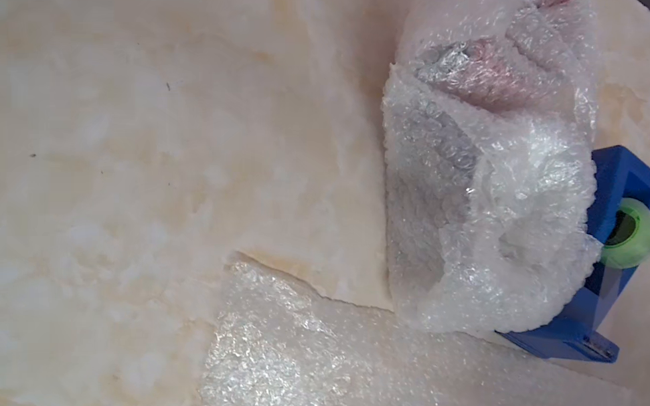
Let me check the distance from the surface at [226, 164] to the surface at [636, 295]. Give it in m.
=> 0.412
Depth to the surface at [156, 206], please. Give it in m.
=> 0.268
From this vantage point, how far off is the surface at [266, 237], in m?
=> 0.299
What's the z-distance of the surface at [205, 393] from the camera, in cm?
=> 26.9
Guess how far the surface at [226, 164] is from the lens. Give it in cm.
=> 29.1
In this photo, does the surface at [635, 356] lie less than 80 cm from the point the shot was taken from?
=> Yep.
